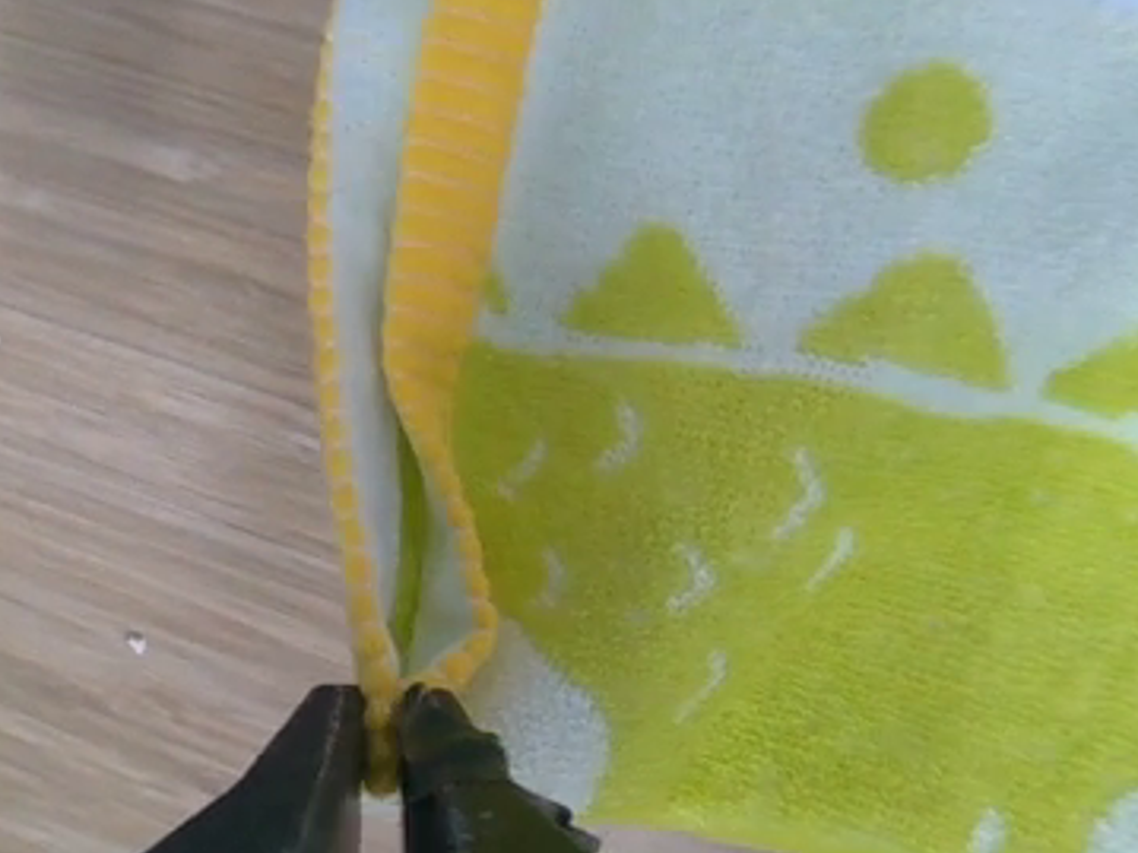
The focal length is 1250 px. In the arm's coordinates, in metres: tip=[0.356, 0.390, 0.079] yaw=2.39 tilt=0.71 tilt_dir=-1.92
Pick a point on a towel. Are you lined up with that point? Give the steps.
Towel: at (905, 451)
Spot straight below the gripper: (377, 725)
Error right in the image ≈ 0.058 m
Error up in the image ≈ 0.031 m
Image right, in the arm's axes = (cos(yaw), sin(yaw)) = (cos(2.39), sin(2.39)) = (-0.731, 0.683)
Image up, in the arm's axes = (-sin(yaw), cos(yaw)) = (-0.683, -0.731)
Move = error right × image right + error up × image up = 0.058 × (-0.731, 0.683) + 0.031 × (-0.683, -0.731) = (-0.064, 0.017) m
New position = tip + move = (0.356, 0.390) + (-0.064, 0.017) = (0.292, 0.407) m
Distance to move = √((-0.064)² + 0.017²) = 0.066 m
Lined up (within 0.02 m)? 0.066 ≥ 0.02, so no
